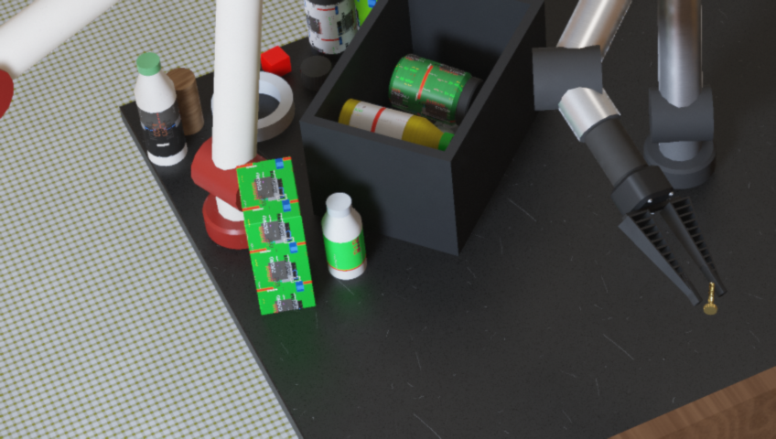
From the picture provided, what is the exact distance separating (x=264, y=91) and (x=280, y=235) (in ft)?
1.330

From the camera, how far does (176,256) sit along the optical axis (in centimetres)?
378.4

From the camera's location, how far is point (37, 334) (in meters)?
3.695

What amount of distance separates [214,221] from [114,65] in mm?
1293

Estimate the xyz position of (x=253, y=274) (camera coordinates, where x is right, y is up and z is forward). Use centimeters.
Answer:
(-16.7, -6.9, 285.3)

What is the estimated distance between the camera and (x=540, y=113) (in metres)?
3.001

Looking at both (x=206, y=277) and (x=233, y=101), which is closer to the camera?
(x=233, y=101)

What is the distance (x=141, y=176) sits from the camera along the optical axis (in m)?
3.913

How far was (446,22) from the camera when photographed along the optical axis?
298.5 centimetres

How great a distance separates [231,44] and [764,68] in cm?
75.6

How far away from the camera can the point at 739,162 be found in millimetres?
2916

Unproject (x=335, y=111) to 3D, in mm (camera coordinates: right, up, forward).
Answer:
(-65, 135, 2852)

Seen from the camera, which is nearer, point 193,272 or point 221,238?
point 221,238

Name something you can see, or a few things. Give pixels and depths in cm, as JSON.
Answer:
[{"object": "cylinder", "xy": [188, 100], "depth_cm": 298.2}, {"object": "bottle", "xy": [343, 238], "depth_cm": 277.9}]

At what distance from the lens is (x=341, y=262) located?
281.2cm

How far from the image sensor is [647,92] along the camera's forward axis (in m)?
3.012

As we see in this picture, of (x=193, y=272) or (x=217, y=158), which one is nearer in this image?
(x=217, y=158)

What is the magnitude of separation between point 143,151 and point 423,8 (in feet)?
1.355
